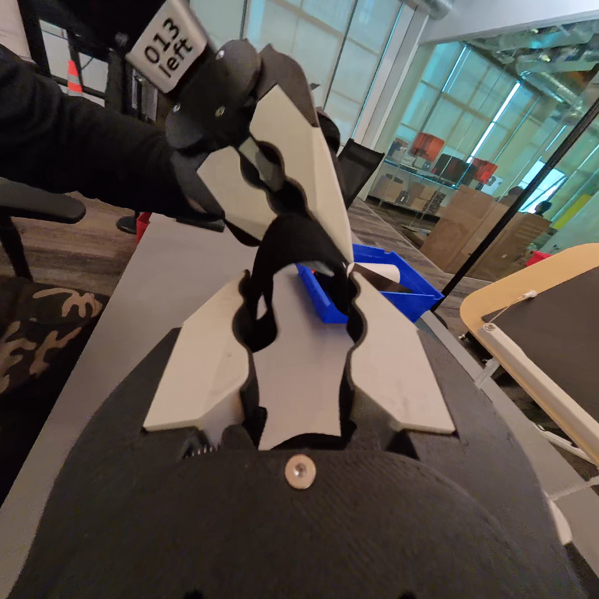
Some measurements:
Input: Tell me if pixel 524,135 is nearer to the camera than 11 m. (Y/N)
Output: Y
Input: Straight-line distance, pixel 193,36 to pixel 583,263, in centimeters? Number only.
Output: 52.4
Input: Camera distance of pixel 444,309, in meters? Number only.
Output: 2.433
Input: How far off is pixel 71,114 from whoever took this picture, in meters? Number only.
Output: 0.264
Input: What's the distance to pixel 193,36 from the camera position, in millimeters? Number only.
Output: 141
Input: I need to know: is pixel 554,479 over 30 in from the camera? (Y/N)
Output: N
